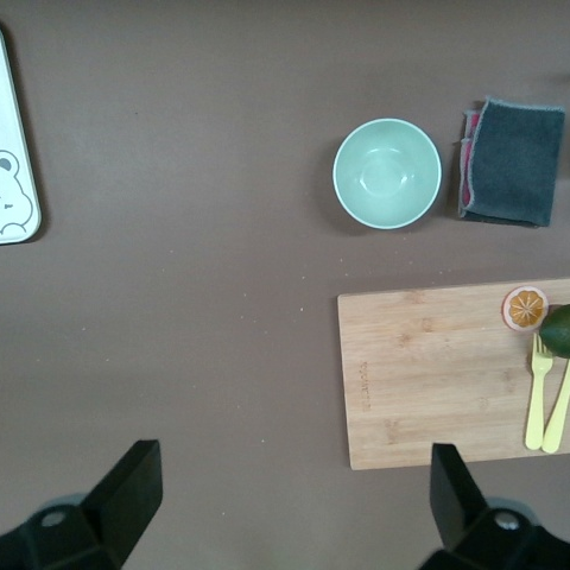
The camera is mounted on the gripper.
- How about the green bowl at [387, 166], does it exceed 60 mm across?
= yes
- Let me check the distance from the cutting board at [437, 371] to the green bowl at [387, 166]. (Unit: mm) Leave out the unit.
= 263
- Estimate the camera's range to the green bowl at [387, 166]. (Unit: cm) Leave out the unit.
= 54.4
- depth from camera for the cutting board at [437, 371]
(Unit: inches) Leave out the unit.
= 23.2
